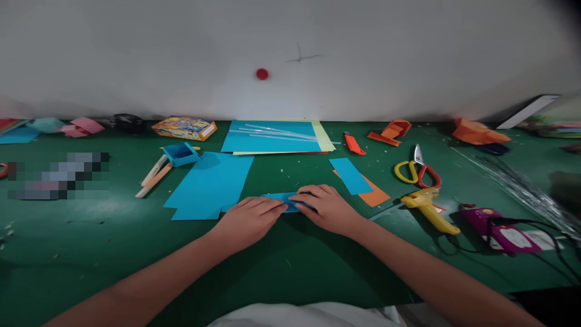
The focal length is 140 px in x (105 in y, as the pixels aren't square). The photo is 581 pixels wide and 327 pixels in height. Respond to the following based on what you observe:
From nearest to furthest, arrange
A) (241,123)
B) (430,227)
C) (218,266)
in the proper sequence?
(218,266) → (430,227) → (241,123)

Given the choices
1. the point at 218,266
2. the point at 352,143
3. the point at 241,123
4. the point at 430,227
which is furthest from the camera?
the point at 241,123

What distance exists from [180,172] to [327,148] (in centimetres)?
41.4

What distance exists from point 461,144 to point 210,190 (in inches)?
33.40

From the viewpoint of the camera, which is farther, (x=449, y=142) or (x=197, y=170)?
(x=449, y=142)

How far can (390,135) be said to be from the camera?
0.483 meters

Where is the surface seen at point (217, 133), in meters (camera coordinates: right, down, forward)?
(-0.225, -0.140, 0.481)

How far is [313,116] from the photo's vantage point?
547 mm

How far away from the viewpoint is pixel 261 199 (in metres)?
0.278

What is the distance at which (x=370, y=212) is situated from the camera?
31.9 centimetres

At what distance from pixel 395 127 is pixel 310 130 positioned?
275 millimetres

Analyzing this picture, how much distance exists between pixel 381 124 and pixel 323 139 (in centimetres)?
31.7

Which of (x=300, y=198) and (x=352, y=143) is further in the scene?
(x=352, y=143)

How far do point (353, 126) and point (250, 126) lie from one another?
394 mm

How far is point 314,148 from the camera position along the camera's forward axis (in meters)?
0.446

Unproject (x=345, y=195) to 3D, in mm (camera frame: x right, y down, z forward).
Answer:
(144, 95, 350)

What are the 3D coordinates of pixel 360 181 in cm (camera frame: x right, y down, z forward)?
(19.5, 5.6, 37.8)

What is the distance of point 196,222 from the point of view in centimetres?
29.1

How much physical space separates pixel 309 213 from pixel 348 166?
225 millimetres

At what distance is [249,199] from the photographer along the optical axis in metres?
0.273

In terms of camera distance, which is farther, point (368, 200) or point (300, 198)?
point (368, 200)

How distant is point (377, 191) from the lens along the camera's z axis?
35.8 cm

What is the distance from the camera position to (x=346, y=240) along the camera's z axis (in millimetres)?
275
